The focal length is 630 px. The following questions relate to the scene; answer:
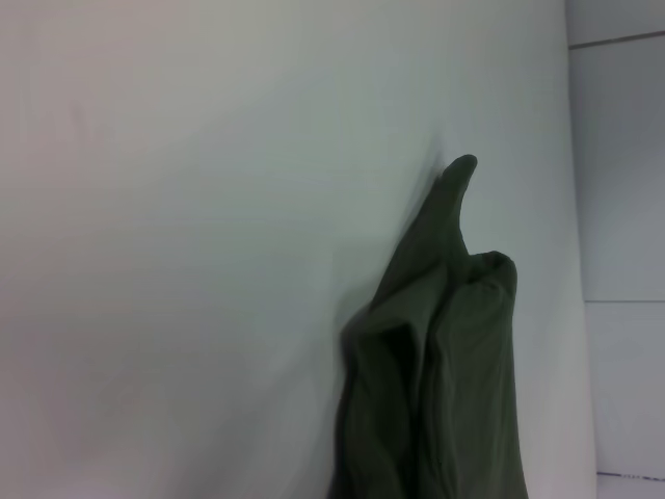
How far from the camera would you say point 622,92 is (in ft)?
2.729

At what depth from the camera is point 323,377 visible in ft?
0.629

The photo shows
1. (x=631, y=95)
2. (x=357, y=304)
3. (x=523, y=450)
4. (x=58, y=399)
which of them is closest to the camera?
(x=58, y=399)

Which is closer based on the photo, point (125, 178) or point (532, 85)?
point (125, 178)

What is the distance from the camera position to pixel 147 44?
0.125 meters

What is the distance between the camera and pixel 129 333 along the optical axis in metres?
0.119

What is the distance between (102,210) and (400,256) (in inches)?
6.07

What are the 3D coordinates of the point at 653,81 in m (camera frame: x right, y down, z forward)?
(0.416, -0.219, 0.813)

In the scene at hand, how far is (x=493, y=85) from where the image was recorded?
0.425 m

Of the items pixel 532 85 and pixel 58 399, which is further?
pixel 532 85

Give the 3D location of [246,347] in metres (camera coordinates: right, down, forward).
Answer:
(-0.019, 0.023, 0.155)

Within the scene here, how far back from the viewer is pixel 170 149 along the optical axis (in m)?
0.131

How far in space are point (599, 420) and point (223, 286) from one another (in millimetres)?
1100

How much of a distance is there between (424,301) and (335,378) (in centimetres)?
4.8

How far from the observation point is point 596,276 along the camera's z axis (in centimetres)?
95.8

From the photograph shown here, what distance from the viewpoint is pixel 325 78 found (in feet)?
0.647

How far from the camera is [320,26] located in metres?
0.194

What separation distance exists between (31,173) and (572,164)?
34.21 inches

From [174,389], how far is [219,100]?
66 millimetres

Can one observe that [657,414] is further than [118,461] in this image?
Yes

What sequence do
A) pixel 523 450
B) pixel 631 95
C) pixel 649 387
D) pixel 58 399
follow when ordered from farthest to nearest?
pixel 649 387 → pixel 631 95 → pixel 523 450 → pixel 58 399

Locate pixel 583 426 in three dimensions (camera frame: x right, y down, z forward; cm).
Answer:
(37.4, 25.1, 92.7)

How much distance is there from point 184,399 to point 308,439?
5.9cm
